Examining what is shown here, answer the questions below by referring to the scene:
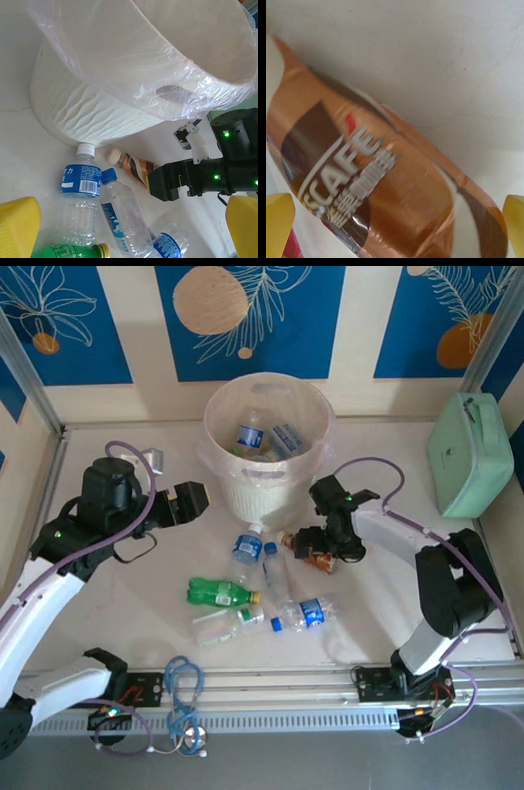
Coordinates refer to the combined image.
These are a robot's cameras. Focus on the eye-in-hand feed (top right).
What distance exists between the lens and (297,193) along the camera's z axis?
80 millimetres

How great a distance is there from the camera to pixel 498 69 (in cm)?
10.4

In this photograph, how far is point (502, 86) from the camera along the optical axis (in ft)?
0.35

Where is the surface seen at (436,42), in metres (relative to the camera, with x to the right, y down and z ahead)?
(0.020, -0.043, 0.104)

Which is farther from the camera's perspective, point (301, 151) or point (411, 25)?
point (411, 25)

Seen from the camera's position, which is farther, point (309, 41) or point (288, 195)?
point (309, 41)

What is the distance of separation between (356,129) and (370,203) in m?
0.03

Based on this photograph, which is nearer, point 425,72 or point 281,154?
point 281,154

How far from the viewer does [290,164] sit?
0.08m

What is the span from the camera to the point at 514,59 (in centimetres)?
10.2

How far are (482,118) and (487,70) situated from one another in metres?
0.03

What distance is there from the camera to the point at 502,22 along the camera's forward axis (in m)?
0.10

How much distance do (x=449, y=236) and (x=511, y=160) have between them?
6.9 cm

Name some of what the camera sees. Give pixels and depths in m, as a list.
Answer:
- brown bottle [369,177]: 0.075 m

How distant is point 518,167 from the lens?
119 millimetres

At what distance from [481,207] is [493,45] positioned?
0.07 metres

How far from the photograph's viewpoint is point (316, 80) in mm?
84

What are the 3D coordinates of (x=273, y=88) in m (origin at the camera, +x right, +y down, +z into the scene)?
(-0.047, -0.015, 0.081)
